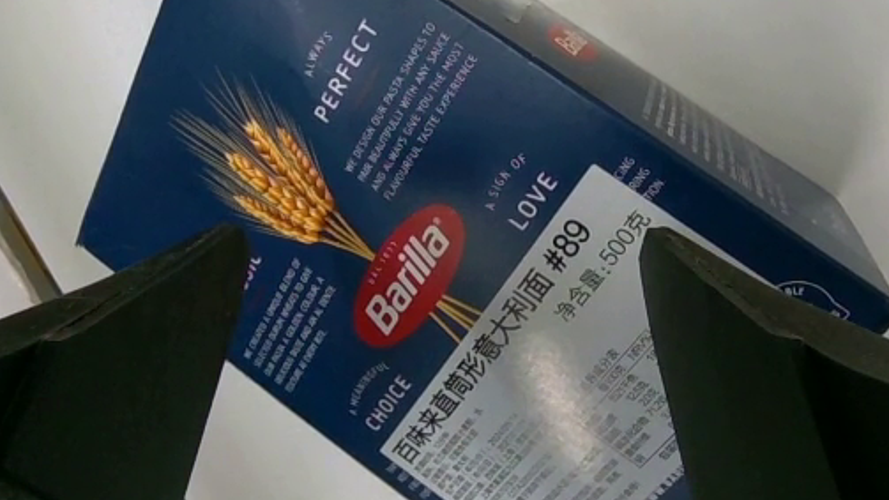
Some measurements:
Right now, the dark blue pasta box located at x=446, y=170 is 1.1 inches from the gripper tips.
